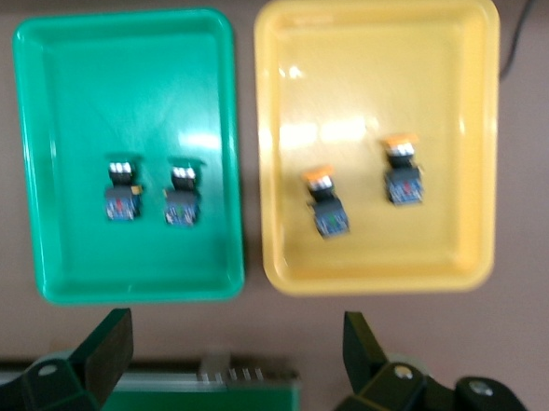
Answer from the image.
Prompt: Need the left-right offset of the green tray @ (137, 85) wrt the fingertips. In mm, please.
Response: left 140

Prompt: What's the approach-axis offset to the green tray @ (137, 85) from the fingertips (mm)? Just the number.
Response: 289

